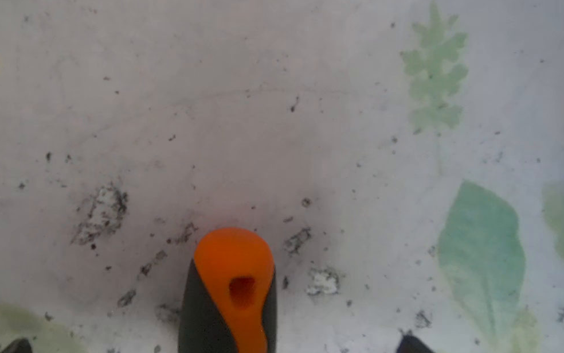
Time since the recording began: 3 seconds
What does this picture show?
An orange and dark grey handle-like object with a hole in its end rests on a worn, pale surface decorated with green leaves.
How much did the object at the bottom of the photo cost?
Can't tell from the photo.
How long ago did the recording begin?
3 seconds
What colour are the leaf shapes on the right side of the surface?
Pale green.
From pixel (x=336, y=49), how far is the point located at (x=228, y=287) (millimeters)? Leave out the unit.
68
